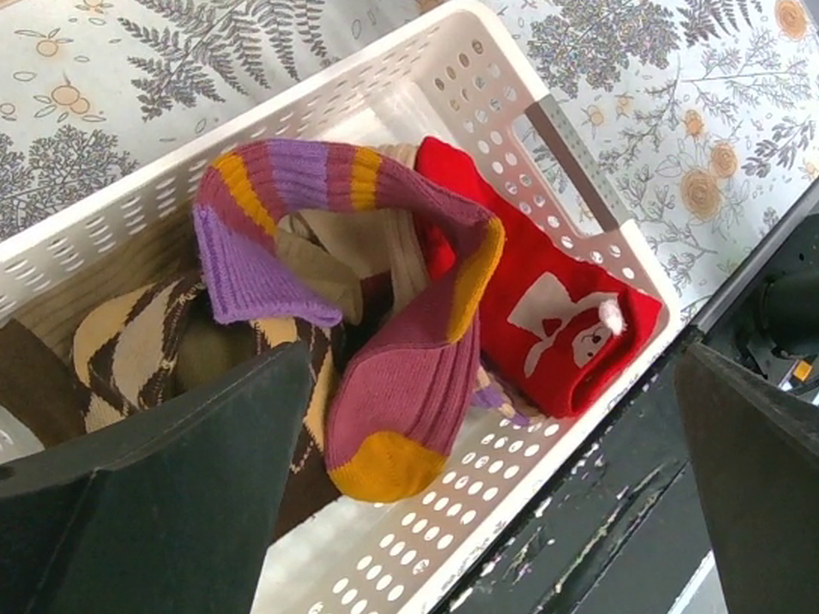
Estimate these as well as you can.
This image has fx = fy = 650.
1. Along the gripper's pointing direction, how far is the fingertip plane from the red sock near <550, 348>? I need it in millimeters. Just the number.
115
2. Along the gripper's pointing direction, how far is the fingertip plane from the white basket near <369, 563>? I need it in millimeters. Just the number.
13
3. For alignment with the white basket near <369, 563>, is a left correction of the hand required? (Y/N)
Y.
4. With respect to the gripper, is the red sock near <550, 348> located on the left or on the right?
right
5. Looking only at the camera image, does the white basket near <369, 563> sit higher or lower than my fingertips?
Lower.
